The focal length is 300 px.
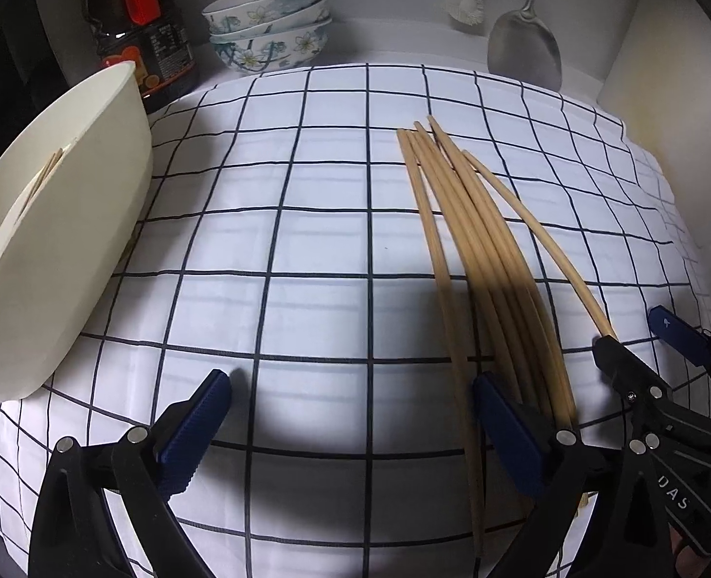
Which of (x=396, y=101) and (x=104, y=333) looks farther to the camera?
(x=396, y=101)

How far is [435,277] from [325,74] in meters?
0.188

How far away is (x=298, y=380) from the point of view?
0.376 ft

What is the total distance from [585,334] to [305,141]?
0.205m

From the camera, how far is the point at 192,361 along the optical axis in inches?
4.54

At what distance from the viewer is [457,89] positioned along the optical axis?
0.195 metres

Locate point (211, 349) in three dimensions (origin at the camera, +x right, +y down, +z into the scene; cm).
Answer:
(-6.3, 2.6, 11.8)

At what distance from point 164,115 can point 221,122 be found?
8.0 centimetres

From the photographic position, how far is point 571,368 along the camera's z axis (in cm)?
11.5

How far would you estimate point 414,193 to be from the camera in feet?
0.518

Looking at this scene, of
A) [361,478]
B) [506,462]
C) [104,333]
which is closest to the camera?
[506,462]

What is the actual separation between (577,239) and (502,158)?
76 millimetres

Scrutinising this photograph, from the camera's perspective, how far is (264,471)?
9.7cm

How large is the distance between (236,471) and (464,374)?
0.333 ft

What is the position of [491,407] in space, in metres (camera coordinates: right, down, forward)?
(0.049, 0.043, 0.093)

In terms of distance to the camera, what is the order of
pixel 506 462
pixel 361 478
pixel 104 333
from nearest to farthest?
pixel 506 462 → pixel 361 478 → pixel 104 333

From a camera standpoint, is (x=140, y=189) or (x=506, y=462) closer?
(x=506, y=462)

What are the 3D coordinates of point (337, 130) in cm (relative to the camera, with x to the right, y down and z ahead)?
(-1.2, -10.8, 18.3)

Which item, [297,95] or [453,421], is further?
[297,95]

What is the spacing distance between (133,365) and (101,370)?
0.025 meters

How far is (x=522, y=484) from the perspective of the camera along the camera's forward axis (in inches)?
2.41

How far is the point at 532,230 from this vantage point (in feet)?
0.490

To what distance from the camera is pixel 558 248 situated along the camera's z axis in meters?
0.144
